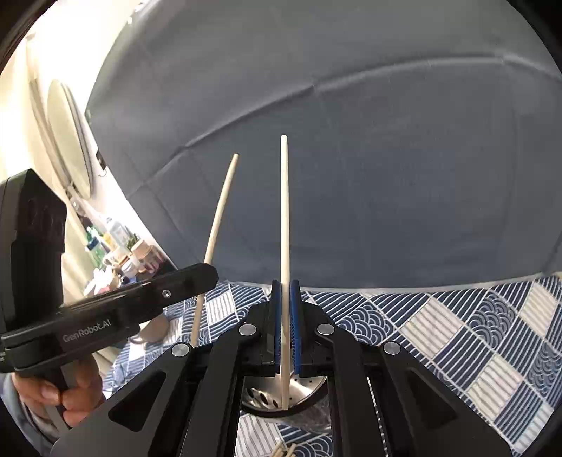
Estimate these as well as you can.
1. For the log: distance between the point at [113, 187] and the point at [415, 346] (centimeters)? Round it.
82 centimeters
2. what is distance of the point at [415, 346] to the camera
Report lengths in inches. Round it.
9 inches
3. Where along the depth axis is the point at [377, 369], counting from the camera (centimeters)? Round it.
6 centimeters
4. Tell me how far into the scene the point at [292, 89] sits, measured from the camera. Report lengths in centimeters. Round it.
19 centimeters
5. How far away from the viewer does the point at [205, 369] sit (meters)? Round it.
0.07 meters
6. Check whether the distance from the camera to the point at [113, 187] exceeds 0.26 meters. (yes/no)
yes
